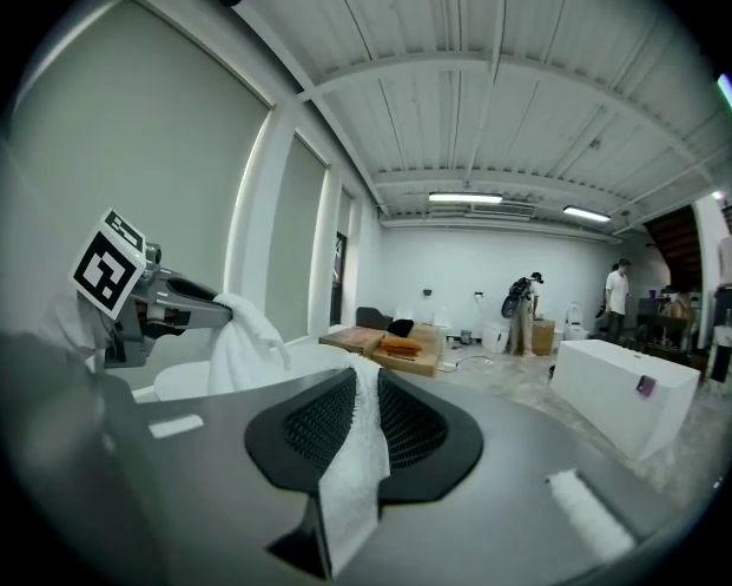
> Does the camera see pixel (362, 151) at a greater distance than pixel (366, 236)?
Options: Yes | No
No
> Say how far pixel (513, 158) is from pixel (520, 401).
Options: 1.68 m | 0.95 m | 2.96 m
2.96 m
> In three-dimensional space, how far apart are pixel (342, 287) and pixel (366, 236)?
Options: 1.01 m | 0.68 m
1.01 m
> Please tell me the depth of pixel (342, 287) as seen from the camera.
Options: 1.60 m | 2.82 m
2.82 m
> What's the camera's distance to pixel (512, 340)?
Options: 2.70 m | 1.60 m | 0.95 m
2.70 m
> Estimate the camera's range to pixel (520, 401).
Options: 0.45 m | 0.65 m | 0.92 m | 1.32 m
1.32 m
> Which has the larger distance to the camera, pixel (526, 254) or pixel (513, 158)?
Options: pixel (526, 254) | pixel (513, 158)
pixel (526, 254)
